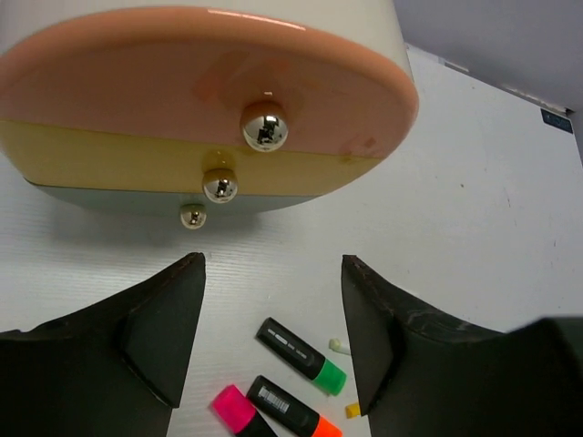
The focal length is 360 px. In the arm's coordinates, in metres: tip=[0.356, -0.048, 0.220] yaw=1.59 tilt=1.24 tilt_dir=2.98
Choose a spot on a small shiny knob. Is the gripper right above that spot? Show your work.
Small shiny knob: at (219, 182)
Spot straight below the gripper: (176, 302)
Offset right in the image ≈ -0.006 m (measured in the arm's xy plane; from this camera angle, the point appears right of the landing spot)
Offset up in the image ≈ 0.062 m
Image right, in the arm's axes = (cos(yaw), sin(yaw)) = (cos(1.59), sin(1.59)) = (-0.019, 1.000)
Image up, in the arm's axes = (-sin(yaw), cos(yaw)) = (-1.000, -0.019)
Move = offset right × image right + offset up × image up = -0.006 × (-0.019, 1.000) + 0.062 × (-1.000, -0.019) = (-0.062, -0.007) m
Target = tip + move = (0.356, -0.048) + (-0.062, -0.007) = (0.294, -0.055) m
Distance to move = √((-0.062)² + (-0.007)²) = 0.062 m
Lined up (within 0.02 m)? 0.062 ≥ 0.02, so no
